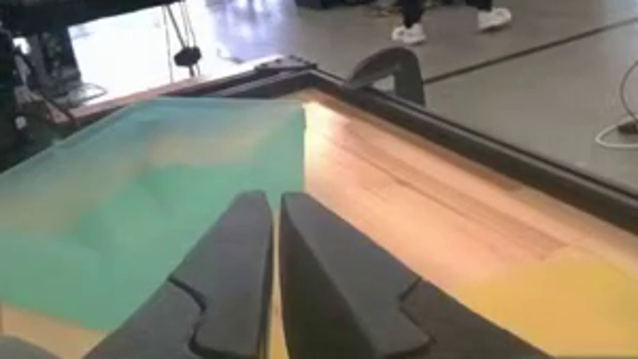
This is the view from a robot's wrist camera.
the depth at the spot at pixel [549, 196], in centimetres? 53.1 cm
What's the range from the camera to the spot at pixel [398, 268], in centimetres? 8.2 cm
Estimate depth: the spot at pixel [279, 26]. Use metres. 4.544 m
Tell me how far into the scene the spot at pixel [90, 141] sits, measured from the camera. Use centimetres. 59.3 cm
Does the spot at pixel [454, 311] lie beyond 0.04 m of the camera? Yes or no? Yes
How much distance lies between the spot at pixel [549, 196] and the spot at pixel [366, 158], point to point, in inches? 6.3 in
